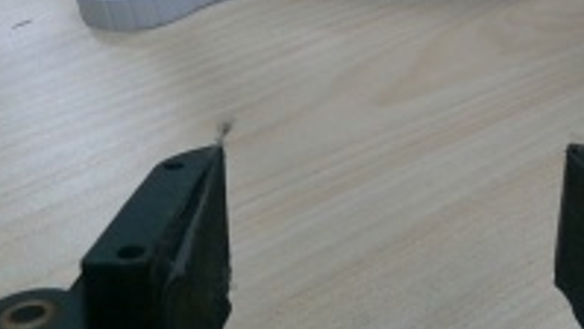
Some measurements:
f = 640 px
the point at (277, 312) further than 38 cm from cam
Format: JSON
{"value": false}

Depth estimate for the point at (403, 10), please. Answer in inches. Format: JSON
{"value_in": 10.4}

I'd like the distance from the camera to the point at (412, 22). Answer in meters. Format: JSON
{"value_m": 0.256}

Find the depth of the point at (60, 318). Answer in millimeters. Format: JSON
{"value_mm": 68}

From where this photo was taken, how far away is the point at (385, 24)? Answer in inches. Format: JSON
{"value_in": 10.1}

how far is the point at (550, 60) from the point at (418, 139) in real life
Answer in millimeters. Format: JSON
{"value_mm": 67}

